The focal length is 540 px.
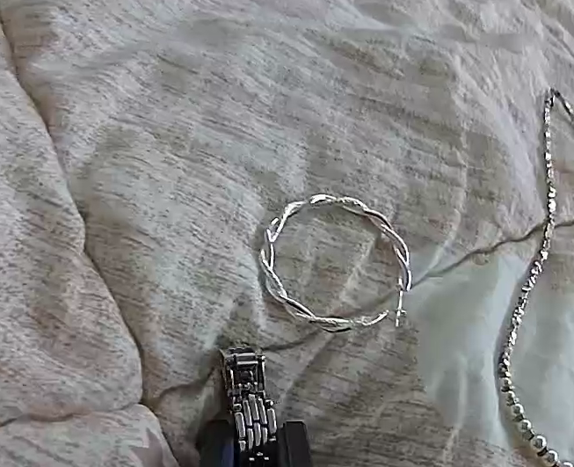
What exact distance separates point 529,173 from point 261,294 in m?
0.116

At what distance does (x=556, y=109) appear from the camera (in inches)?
8.68

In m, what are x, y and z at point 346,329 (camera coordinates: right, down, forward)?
(0.014, 0.022, 0.125)

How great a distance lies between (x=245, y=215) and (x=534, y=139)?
0.129 metres

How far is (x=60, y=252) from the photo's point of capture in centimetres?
10.7

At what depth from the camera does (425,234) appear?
14.8cm

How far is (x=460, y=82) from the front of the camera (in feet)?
0.644

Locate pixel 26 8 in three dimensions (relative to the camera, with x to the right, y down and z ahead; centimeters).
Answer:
(-8.2, -7.6, 15.1)

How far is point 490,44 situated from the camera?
0.232m

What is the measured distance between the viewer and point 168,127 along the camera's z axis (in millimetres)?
140

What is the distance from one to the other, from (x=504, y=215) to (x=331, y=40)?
8.4 centimetres

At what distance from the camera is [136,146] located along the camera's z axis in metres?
0.133

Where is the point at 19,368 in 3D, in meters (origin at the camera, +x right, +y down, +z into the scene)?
(-0.049, 0.024, 0.088)

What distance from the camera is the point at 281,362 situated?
11.6 centimetres

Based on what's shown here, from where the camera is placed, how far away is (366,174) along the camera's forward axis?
15.4 centimetres

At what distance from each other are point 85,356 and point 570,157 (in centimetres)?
19.5

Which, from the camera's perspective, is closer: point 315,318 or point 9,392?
point 9,392

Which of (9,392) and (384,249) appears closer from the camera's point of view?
(9,392)

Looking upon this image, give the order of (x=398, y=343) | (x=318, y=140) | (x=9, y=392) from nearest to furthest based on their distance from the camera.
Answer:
(x=9, y=392) → (x=398, y=343) → (x=318, y=140)

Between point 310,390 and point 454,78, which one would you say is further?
point 454,78

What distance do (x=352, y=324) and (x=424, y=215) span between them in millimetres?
44

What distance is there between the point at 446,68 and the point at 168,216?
0.431 ft

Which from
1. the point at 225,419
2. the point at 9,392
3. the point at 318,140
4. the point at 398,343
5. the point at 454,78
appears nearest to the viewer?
the point at 9,392
